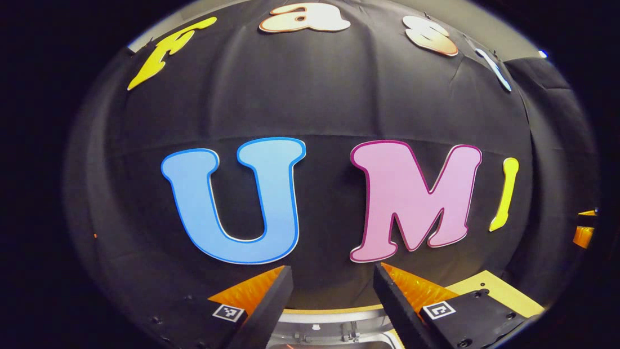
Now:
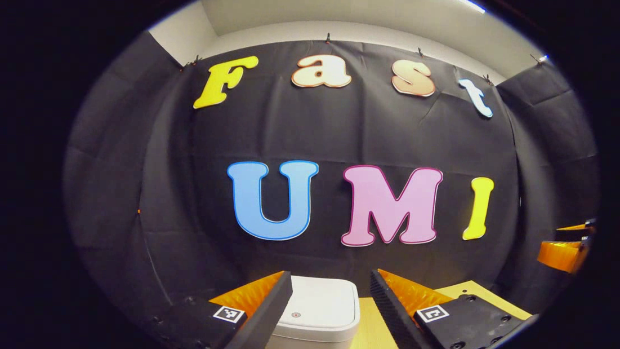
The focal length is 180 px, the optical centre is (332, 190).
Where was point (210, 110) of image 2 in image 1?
[143, 87]
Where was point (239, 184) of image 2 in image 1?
[179, 188]
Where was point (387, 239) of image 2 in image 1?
[412, 247]
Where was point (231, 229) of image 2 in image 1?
[191, 253]
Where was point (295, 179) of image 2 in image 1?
[266, 170]
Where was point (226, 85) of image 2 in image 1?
[168, 52]
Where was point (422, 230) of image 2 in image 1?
[454, 228]
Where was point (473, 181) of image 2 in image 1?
[505, 162]
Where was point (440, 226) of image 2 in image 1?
[471, 221]
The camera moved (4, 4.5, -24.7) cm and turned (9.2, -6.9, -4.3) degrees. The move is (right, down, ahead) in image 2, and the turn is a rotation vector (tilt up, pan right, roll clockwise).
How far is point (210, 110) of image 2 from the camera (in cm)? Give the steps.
Same point in image 1: (143, 87)
Lens distortion: too large to triangulate
Depth ≈ 54.7 cm
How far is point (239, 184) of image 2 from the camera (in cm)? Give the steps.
Same point in image 1: (179, 188)
Lens distortion: too large to triangulate
Depth ≈ 56.8 cm
